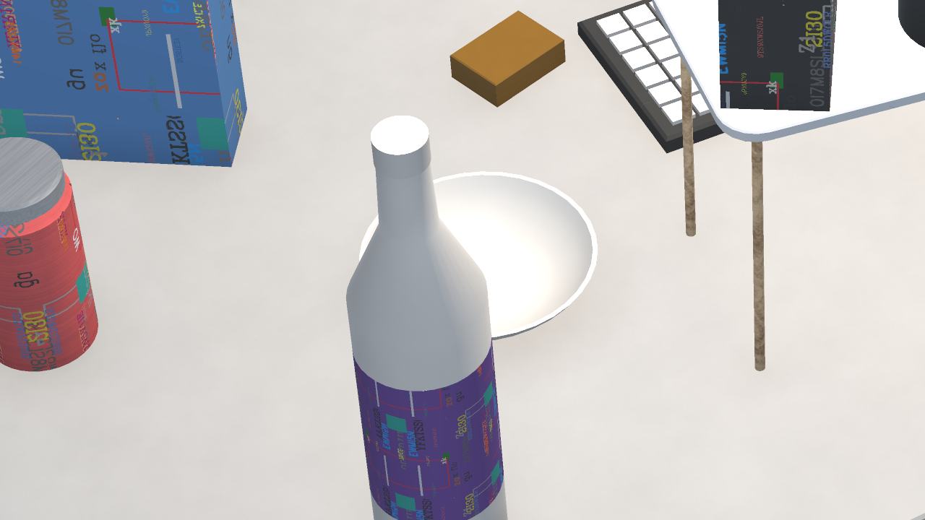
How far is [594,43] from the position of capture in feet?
7.637

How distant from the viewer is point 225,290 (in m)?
2.206

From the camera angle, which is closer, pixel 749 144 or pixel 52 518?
pixel 52 518

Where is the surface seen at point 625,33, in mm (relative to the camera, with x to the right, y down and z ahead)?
(105, -146, 2326)

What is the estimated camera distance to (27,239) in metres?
2.084

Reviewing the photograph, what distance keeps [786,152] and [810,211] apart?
0.056m

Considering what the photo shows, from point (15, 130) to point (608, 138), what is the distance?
14.83 inches

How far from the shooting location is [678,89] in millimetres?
2289

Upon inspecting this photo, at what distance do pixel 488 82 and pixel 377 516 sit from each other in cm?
37.9

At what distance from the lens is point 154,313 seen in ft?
7.203

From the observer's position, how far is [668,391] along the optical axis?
2120mm

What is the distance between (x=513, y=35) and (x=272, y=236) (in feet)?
0.720

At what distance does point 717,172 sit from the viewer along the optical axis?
7.386 feet

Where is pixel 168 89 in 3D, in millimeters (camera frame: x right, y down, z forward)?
(-183, -106, 2244)

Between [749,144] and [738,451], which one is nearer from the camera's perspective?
[738,451]

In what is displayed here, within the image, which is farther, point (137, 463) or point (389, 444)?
point (137, 463)

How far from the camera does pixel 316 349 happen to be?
2164 mm
